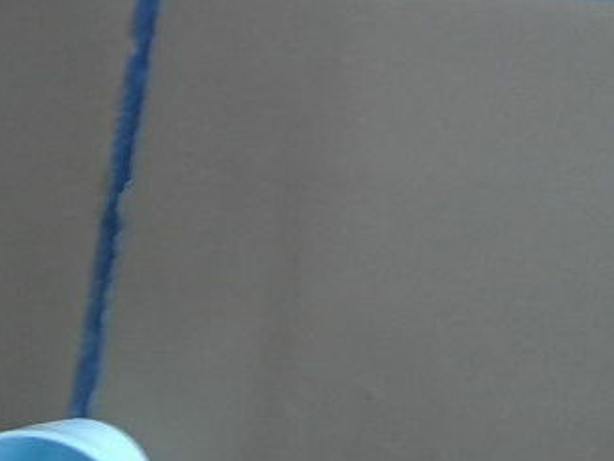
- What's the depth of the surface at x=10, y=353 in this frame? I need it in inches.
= 12.9
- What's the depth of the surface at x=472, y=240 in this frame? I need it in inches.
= 13.3
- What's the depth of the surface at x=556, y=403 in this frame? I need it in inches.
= 13.3
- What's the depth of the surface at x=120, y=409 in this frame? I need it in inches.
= 12.9
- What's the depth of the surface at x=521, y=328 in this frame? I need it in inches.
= 13.3
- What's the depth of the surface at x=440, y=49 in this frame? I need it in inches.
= 13.4
